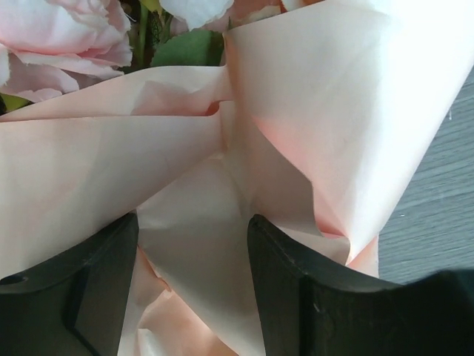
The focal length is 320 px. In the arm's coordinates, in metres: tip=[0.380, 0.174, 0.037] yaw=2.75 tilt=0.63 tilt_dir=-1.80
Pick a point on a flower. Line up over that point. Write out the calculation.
Flower: at (31, 48)
Where the gripper would land: (190, 220)
Error right in the image ≈ -0.048 m
Error up in the image ≈ 0.071 m
Image right, in the arm's axes = (cos(yaw), sin(yaw)) = (cos(2.75), sin(2.75)) = (-0.924, 0.382)
Image up, in the arm's axes = (-sin(yaw), cos(yaw)) = (-0.382, -0.924)
Move = error right · image right + error up · image up = -0.048 · (-0.924, 0.382) + 0.071 · (-0.382, -0.924) = (0.017, -0.084) m
New position = tip + move = (0.380, 0.174) + (0.017, -0.084) = (0.397, 0.090) m
Length of the move = √(0.017² + (-0.084)²) = 0.086 m
Lined up before moving (within 0.02 m)? 0.086 ≥ 0.02, so no
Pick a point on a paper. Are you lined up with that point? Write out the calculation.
Paper: at (197, 144)
Where the gripper would land: (190, 220)
Error right in the image ≈ 0.004 m
Error up in the image ≈ 0.037 m
Image right, in the arm's axes = (cos(yaw), sin(yaw)) = (cos(2.75), sin(2.75)) = (-0.924, 0.382)
Image up, in the arm's axes = (-sin(yaw), cos(yaw)) = (-0.382, -0.924)
Move = error right · image right + error up · image up = 0.004 · (-0.924, 0.382) + 0.037 · (-0.382, -0.924) = (-0.018, -0.033) m
New position = tip + move = (0.380, 0.174) + (-0.018, -0.033) = (0.362, 0.141) m
Length of the move = √((-0.018)² + (-0.033)²) = 0.038 m
Lined up (within 0.02 m)? 0.038 ≥ 0.02, so no
